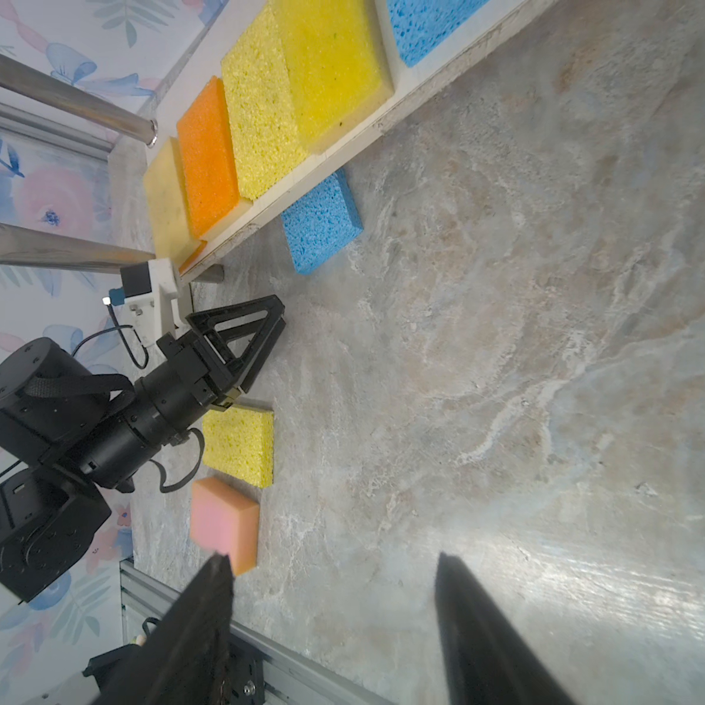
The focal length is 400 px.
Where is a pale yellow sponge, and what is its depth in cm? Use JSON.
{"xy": [235, 429], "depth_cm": 45.4}
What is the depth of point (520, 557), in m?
0.266
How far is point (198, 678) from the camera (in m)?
0.074
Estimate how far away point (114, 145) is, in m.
0.763
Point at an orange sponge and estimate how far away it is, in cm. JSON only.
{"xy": [215, 204], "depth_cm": 35.2}
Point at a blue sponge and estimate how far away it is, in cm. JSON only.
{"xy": [321, 218], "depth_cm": 36.2}
